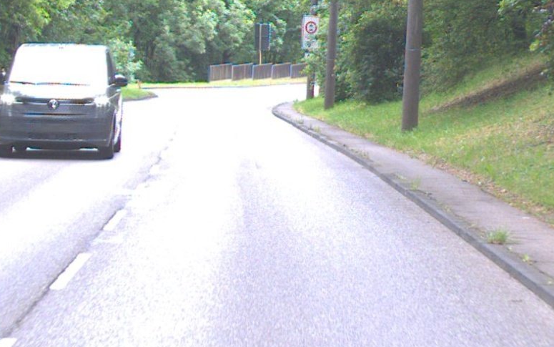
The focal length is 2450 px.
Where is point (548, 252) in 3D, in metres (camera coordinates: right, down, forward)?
(2.20, 0.64, 19.83)

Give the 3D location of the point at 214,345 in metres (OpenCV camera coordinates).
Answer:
(-0.35, 0.94, 13.48)

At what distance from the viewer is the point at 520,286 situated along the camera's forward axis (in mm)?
17463

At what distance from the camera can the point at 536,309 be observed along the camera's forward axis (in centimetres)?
1588

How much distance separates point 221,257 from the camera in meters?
19.8

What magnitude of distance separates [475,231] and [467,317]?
7952 mm

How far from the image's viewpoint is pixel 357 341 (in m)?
14.0

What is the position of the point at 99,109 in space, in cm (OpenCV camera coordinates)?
(-291, -105, 4023)

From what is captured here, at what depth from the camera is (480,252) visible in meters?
20.4

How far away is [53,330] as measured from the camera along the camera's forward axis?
46.4ft

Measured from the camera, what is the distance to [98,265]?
18.7m

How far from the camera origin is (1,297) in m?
16.1

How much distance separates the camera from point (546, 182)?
29183 millimetres
